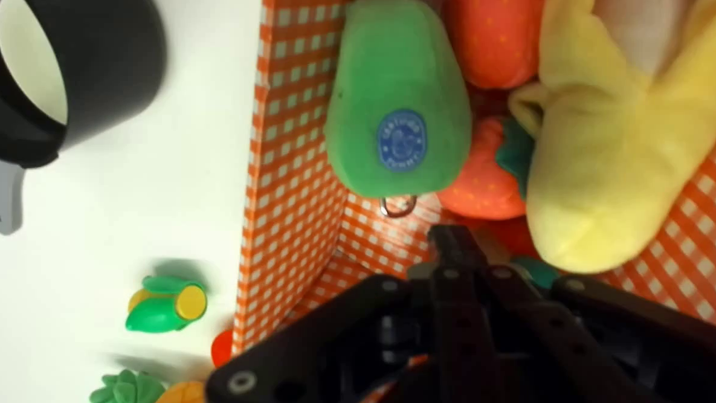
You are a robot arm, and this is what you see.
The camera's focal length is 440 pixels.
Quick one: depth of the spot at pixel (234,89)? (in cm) approximately 27.8cm
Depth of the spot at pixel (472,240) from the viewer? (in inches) approximately 6.0in
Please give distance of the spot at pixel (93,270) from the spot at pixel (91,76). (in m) approximately 0.264m
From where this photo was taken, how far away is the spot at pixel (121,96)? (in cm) approximately 25.3cm
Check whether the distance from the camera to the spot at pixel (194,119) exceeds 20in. no
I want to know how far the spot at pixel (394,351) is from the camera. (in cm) approximately 12.4cm
